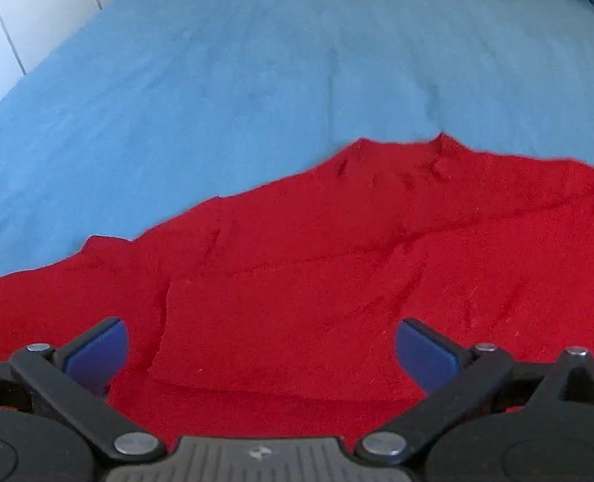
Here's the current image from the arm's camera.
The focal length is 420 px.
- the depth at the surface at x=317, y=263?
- ~13.5 inches
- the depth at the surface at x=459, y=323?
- ~11.6 inches
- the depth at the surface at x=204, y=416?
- ~10.4 inches
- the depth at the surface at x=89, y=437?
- ~2.3 inches
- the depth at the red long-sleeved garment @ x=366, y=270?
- ~13.1 inches
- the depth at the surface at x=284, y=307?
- ~12.5 inches
